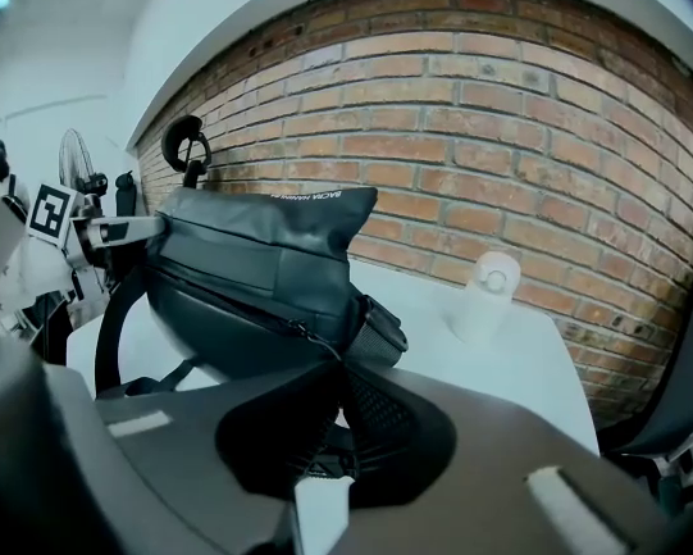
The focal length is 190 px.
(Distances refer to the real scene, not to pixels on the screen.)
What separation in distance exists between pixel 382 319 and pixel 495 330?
0.233 m

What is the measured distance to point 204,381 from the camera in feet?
0.602

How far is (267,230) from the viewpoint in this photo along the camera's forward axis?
15.1 centimetres

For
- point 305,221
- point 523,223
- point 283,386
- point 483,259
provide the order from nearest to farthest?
point 283,386
point 305,221
point 483,259
point 523,223

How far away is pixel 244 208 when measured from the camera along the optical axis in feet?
0.561

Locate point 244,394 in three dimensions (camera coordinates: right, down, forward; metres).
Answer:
(-0.039, 0.046, 0.064)

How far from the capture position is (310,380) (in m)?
0.087

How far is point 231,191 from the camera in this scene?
2.084 feet

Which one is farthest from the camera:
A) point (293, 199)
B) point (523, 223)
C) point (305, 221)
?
point (523, 223)

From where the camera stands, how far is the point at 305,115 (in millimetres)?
386

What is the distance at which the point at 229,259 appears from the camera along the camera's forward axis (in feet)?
0.509

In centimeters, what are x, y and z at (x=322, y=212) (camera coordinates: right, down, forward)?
(-2.0, -5.2, 14.8)

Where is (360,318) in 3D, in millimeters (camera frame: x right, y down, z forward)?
(9, 28, 128)

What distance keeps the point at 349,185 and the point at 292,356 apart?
1.305 feet

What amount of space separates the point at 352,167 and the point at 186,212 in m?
0.344

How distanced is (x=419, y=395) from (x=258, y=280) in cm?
13.0

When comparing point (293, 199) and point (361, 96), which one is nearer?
point (293, 199)

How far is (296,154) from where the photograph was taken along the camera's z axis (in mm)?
446

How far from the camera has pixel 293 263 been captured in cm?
13.5

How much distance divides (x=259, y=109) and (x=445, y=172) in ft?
1.825

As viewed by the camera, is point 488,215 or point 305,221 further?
point 488,215

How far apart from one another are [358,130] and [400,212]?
0.673ft

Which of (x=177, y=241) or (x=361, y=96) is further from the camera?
(x=361, y=96)
